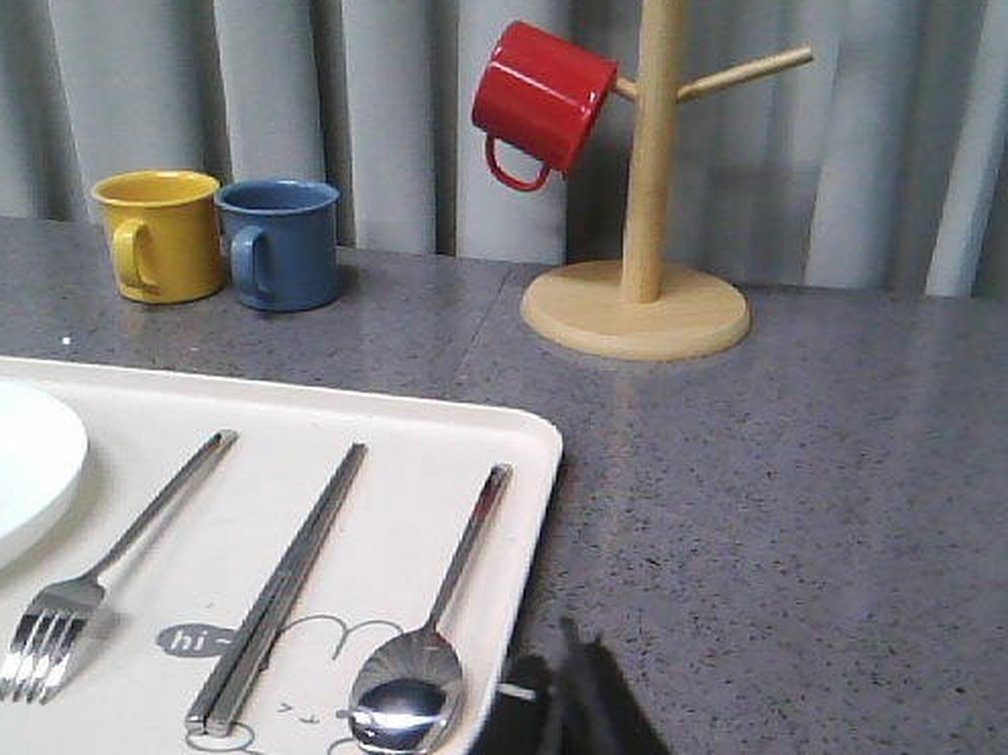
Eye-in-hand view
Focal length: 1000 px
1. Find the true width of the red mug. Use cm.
6.9 cm.
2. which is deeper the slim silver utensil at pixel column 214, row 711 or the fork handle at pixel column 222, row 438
The fork handle.
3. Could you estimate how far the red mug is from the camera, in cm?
57.9 cm.
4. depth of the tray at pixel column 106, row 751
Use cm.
32.2 cm.
